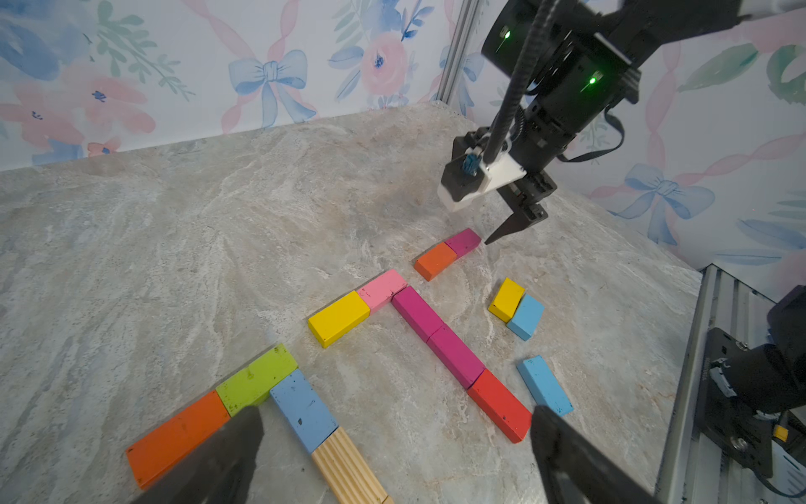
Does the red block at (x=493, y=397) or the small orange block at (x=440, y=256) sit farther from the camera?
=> The small orange block
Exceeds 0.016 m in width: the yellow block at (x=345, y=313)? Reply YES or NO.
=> YES
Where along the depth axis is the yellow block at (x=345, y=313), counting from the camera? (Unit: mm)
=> 304 mm
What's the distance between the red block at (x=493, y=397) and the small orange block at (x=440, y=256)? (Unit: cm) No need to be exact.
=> 18 cm
